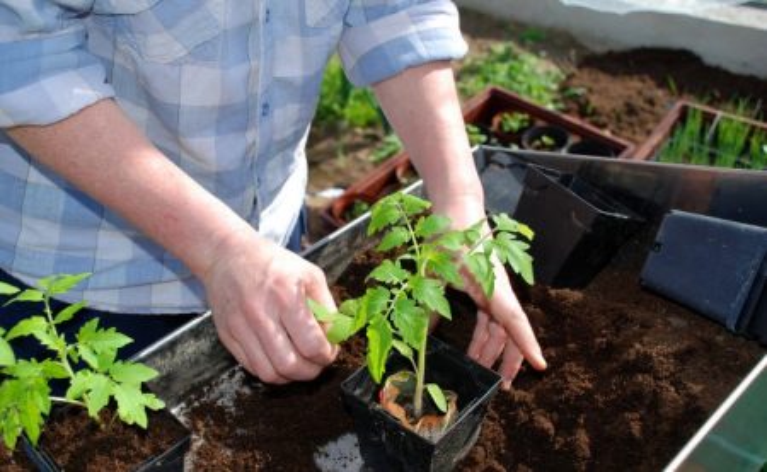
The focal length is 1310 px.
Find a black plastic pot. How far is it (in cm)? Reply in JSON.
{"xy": [145, 466], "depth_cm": 91.4}
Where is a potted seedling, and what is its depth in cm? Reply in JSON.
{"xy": [401, 350], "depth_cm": 91.2}
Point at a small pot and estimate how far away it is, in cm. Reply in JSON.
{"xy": [403, 438], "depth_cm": 93.7}
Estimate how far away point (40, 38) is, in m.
0.923
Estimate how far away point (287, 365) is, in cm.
90.3
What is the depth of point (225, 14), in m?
0.995
